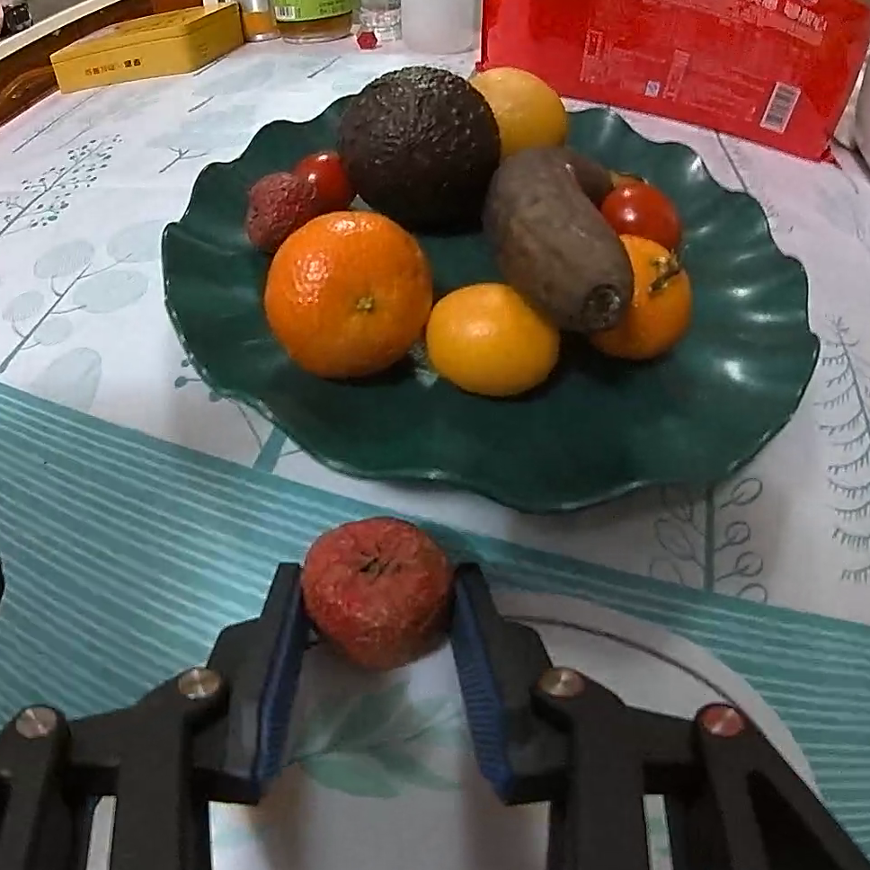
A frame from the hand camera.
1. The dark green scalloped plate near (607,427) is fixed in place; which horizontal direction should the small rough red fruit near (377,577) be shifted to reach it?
right
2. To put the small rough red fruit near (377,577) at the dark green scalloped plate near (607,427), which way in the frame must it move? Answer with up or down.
up
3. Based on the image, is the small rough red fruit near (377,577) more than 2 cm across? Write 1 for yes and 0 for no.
1
